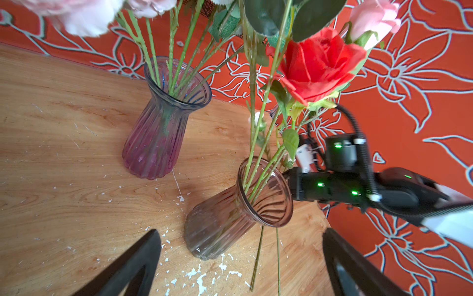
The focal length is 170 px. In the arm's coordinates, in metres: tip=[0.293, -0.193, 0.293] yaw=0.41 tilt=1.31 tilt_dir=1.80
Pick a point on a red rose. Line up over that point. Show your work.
Red rose: at (317, 64)
Where the gripper would land: (139, 294)
Gap right in the picture ~ 0.018 m
Gap up in the picture ~ 0.091 m
Picture right, in the arm's axes = (cos(yaw), sin(yaw)) = (cos(0.41), sin(0.41)) = (0.917, 0.399)
Picture up, in the arm's axes = (-sin(yaw), cos(yaw)) = (-0.399, 0.917)
Move = gap right * picture right + gap up * picture up = 0.018 * (0.917, 0.399) + 0.091 * (-0.399, 0.917) = (-0.020, 0.091) m
Goal = tip + move = (0.293, -0.193) + (-0.020, 0.091) = (0.273, -0.102) m
Distance to move = sqrt((-0.020)**2 + 0.091**2) = 0.093 m
Lined up before moving (within 0.02 m)? 0.093 >= 0.02, so no
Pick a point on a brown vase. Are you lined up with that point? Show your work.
Brown vase: at (230, 217)
Where the gripper would land: (139, 294)
Gap right in the picture ~ 0.071 m
Gap up in the picture ~ 0.073 m
Picture right, in the arm's axes = (cos(yaw), sin(yaw)) = (cos(0.41), sin(0.41)) = (0.917, 0.399)
Picture up, in the arm's axes = (-sin(yaw), cos(yaw)) = (-0.399, 0.917)
Move = gap right * picture right + gap up * picture up = 0.071 * (0.917, 0.399) + 0.073 * (-0.399, 0.917) = (0.036, 0.095) m
Goal = tip + move = (0.293, -0.193) + (0.036, 0.095) = (0.329, -0.098) m
Distance to move = sqrt(0.036**2 + 0.095**2) = 0.102 m
Lined up (within 0.02 m)? 0.102 >= 0.02, so no
